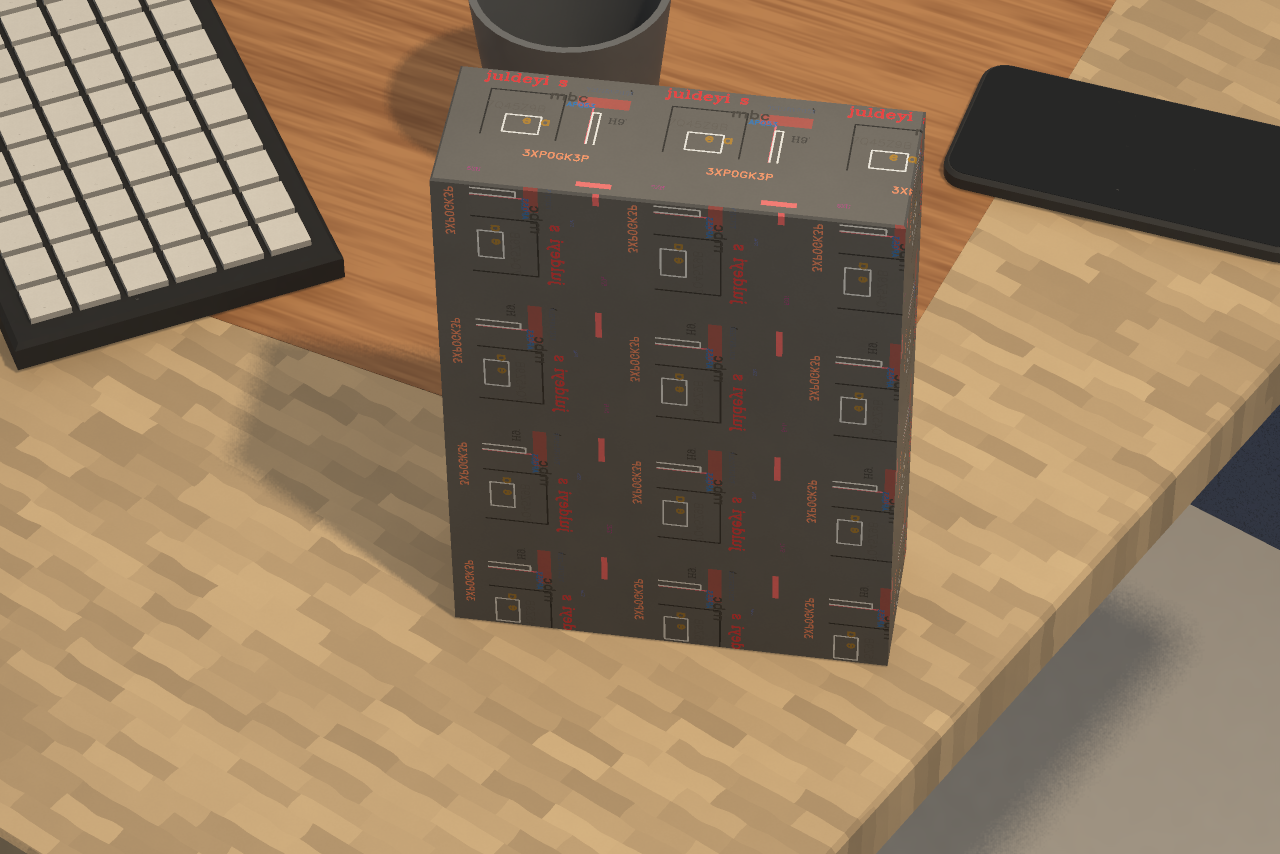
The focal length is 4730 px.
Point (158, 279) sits 5.9 feet from the camera.
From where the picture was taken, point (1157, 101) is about 6.1 feet away.
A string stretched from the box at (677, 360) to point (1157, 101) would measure 1.2 feet.
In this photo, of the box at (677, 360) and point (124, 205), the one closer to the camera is the box at (677, 360).
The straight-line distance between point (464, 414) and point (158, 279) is 0.7 feet.
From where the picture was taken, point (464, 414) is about 5.3 feet away.
